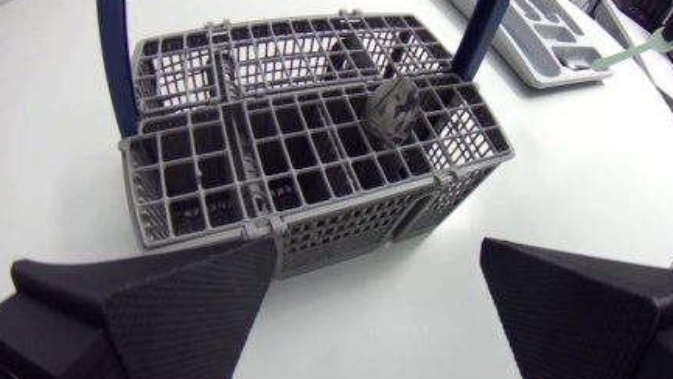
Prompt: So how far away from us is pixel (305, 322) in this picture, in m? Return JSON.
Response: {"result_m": 0.25}

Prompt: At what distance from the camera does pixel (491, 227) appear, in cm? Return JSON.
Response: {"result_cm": 31}

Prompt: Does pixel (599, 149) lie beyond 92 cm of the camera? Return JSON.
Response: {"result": false}

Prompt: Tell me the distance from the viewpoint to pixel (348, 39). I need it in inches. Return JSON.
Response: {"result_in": 9}

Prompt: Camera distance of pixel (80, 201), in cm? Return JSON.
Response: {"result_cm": 25}

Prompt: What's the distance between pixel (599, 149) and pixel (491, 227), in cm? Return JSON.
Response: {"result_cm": 26}

